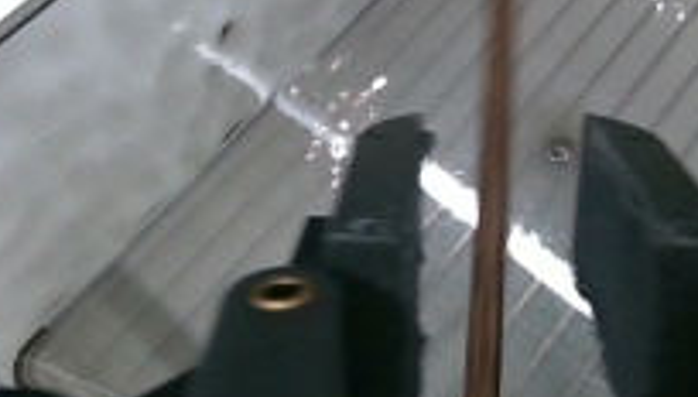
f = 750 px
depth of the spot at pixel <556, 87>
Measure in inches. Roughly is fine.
8 inches
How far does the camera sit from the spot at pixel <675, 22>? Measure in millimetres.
197 millimetres
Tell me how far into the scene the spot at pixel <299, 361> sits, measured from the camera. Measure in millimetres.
63 millimetres
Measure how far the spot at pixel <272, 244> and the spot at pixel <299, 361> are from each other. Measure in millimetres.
133 millimetres
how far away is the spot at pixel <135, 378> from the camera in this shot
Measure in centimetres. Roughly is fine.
19 centimetres
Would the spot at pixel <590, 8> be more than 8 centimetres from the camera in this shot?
Yes
